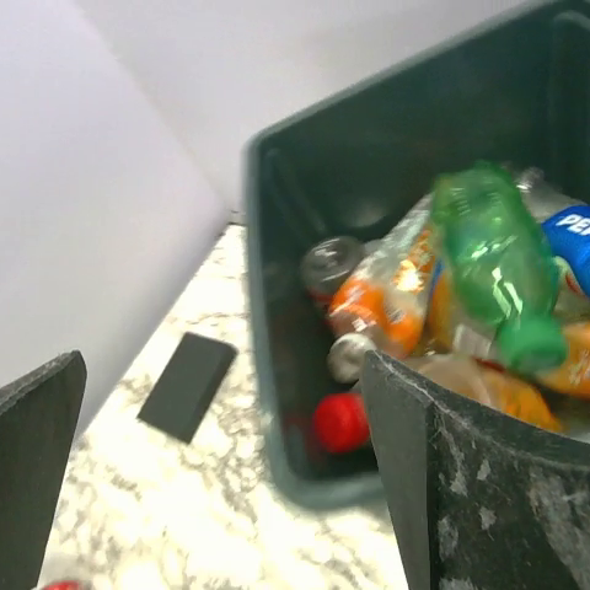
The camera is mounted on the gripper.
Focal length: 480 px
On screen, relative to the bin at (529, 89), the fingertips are lower.
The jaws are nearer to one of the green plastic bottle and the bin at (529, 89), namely the green plastic bottle.
